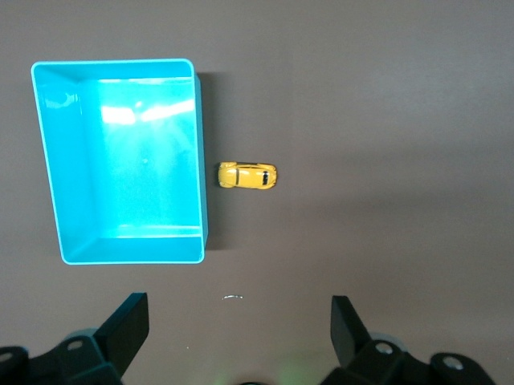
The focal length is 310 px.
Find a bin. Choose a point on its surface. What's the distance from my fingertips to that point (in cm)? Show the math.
Where the fingertips would meet: at (240, 313), depth ≈ 16.4 cm
Bin: at (201, 200), depth ≈ 51.8 cm
Ahead = object depth - fingertip depth = 51.8 - 16.4 = 35.4 cm
Right of the fingertips ≈ -8.7 cm
Down from the fingertips ≈ -5.4 cm
Total distance = √(ahead² + right² + down²) = √(35.4² + (-8.7)² + (-5.4)²) = 36.9 cm
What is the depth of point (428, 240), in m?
0.620
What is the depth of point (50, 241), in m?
0.617
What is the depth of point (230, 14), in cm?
52.8
